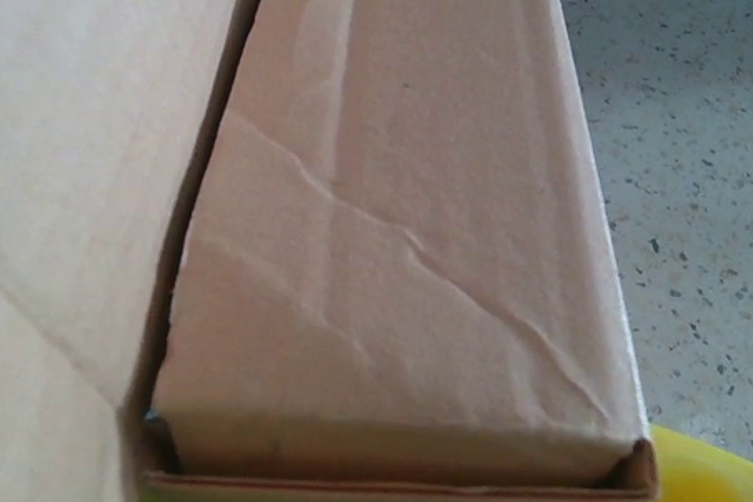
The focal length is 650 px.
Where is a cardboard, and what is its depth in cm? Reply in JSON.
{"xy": [397, 391], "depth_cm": 5.0}
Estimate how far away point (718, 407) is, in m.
0.177
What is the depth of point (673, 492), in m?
0.065
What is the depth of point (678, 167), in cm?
23.3
